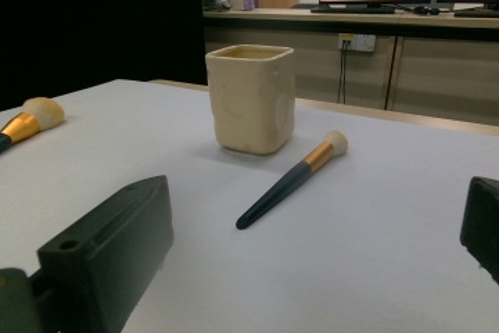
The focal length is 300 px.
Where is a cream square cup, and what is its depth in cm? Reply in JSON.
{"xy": [251, 97], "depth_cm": 31.0}
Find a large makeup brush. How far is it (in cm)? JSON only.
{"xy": [22, 121], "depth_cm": 38.7}
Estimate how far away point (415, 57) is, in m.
1.387
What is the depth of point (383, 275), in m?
0.203
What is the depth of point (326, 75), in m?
1.579
